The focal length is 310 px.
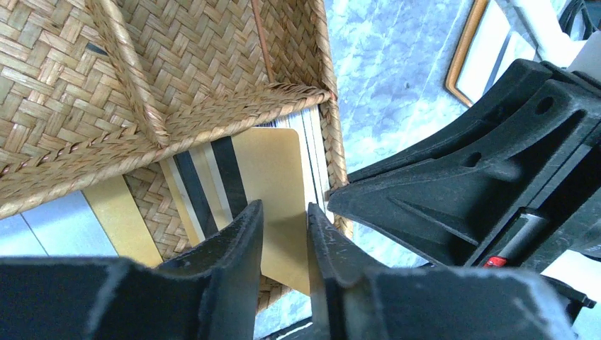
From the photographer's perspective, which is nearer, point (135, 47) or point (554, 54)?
point (135, 47)

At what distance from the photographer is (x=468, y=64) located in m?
0.311

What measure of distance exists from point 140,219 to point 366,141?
184mm

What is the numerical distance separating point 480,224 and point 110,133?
18.6 cm

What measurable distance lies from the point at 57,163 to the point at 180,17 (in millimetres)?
91

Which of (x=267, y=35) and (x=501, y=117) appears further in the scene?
(x=267, y=35)

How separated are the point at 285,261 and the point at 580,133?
132mm

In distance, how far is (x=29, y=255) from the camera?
146mm

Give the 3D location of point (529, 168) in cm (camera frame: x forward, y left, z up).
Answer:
(12.5, -9.5, 0.1)

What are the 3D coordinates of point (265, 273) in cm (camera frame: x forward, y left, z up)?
(16.8, 1.9, -5.6)

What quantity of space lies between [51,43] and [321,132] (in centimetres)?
12.8

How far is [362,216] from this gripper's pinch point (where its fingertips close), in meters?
0.050

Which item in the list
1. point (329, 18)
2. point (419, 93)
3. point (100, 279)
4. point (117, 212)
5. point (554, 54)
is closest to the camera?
point (100, 279)

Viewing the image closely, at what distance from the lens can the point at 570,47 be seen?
0.397m

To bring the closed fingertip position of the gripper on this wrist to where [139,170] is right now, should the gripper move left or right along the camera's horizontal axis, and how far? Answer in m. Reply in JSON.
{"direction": "left", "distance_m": 0.079}

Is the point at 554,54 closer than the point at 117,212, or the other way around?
the point at 117,212

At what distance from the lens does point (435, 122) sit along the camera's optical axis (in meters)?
0.322

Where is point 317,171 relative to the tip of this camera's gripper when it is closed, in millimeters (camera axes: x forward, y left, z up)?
(23, -16, 18)

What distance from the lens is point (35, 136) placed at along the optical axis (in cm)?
13.5

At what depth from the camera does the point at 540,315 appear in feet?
0.101

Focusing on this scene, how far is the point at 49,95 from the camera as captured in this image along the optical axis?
0.440 ft

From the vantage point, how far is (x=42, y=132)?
136mm

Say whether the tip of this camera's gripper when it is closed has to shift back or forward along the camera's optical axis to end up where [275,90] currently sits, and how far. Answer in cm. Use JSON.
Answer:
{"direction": "forward", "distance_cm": 2.7}

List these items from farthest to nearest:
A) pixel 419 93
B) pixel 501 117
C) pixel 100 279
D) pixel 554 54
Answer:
1. pixel 554 54
2. pixel 419 93
3. pixel 501 117
4. pixel 100 279

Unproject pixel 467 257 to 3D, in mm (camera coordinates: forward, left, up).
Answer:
(154, -85, -43)

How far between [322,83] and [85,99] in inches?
4.44

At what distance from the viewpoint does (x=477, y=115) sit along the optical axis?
0.150 m
